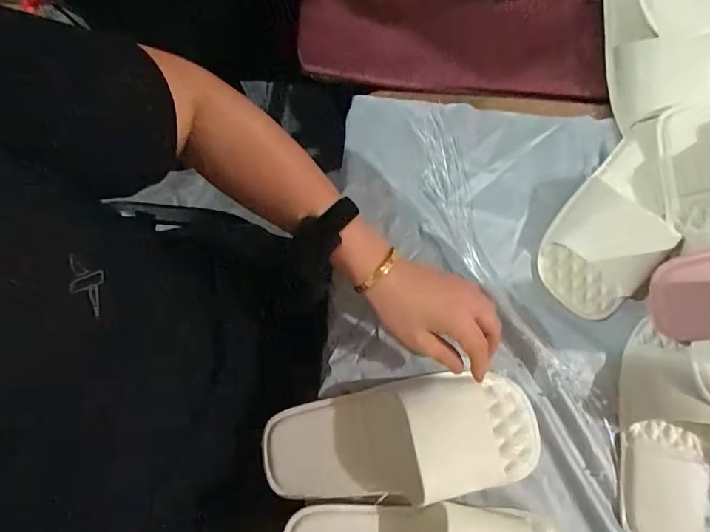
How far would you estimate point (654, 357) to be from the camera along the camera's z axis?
0.473 meters

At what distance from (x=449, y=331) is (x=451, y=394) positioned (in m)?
0.094

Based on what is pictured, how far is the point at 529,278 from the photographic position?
515mm

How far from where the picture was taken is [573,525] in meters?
0.464

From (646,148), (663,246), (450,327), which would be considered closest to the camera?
(450,327)

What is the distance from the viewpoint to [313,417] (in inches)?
19.16

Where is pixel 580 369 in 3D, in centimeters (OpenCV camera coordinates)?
(23.5, 10.7, 50.1)

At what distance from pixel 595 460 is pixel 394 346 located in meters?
0.229

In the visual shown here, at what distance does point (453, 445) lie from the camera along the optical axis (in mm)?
458

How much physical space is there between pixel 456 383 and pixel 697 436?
9.56 inches

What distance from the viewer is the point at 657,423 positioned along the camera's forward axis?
1.554ft

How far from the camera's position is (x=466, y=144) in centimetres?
54.9

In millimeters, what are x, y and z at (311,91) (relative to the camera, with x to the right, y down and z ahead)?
(-63, -253, 696)

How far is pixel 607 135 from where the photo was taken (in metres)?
0.547

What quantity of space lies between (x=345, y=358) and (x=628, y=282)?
0.301 m

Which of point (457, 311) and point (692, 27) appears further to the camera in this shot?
point (692, 27)

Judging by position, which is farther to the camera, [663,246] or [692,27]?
[692,27]

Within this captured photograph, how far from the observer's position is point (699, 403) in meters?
0.445

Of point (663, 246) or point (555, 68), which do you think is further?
point (555, 68)

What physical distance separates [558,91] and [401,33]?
7.83 inches

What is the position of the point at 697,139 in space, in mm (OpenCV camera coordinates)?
(361, -133, 506)

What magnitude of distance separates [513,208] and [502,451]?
25.4cm

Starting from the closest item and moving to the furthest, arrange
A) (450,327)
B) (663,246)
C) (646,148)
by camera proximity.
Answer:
(450,327), (663,246), (646,148)
